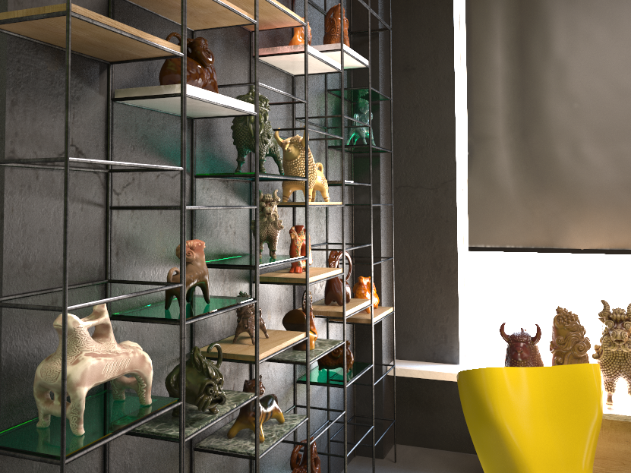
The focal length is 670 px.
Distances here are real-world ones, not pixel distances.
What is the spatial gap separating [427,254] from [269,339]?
6.73 ft

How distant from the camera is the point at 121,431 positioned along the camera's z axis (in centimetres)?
172

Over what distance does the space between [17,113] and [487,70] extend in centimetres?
335

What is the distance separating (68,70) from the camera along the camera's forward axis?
1480 millimetres

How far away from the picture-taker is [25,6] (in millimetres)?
1698

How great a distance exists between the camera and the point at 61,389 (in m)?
1.66

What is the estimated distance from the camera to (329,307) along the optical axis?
354 centimetres

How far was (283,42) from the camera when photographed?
329cm

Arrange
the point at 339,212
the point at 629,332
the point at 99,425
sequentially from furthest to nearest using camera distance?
the point at 339,212, the point at 629,332, the point at 99,425

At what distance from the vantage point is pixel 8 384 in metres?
1.71

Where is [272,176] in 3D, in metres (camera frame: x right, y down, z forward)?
(-0.16, -0.23, 2.54)

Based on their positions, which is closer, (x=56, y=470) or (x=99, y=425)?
(x=99, y=425)

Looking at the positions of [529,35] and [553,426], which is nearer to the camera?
[553,426]

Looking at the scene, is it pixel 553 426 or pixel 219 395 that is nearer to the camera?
pixel 219 395

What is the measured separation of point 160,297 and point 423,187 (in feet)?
8.50

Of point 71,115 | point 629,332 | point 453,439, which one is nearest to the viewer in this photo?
point 71,115

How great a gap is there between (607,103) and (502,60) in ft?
2.27

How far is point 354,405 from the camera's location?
444 centimetres

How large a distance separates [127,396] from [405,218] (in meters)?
2.90

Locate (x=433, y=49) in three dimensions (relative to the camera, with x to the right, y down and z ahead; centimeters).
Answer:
(80, -126, 446)

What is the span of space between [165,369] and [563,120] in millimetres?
2989

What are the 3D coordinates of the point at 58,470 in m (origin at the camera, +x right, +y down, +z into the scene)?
(-0.71, 0.64, 1.90)

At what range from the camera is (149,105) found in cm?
216
